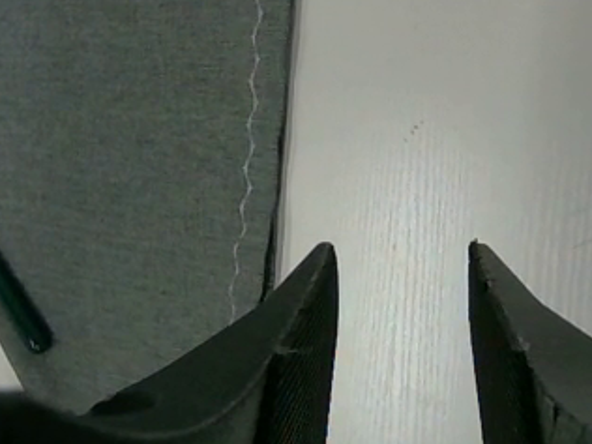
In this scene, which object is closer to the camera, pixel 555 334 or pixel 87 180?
pixel 555 334

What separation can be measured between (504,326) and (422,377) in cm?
27.2

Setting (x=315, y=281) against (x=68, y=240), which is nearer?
(x=315, y=281)

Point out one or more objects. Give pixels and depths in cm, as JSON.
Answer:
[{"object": "fork", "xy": [10, 296], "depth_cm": 51.2}]

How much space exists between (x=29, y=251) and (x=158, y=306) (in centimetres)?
11.2

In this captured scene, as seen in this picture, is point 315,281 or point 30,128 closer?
point 315,281

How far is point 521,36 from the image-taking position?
31.5 centimetres

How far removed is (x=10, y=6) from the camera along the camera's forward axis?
0.494 meters

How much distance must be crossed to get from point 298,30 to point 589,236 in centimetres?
18.0

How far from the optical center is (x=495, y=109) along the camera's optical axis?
0.326m

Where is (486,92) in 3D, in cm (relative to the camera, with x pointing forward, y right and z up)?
(32.7, 8.8, 6.0)

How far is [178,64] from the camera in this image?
0.423 meters

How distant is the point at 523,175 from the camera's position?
323 mm

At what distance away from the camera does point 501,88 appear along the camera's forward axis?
1.060ft

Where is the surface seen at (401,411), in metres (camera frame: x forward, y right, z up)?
(0.373, 0.054, -0.095)

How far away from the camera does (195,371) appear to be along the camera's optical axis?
0.298 feet

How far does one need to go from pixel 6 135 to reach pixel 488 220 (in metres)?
0.332

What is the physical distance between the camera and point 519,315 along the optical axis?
0.105 m
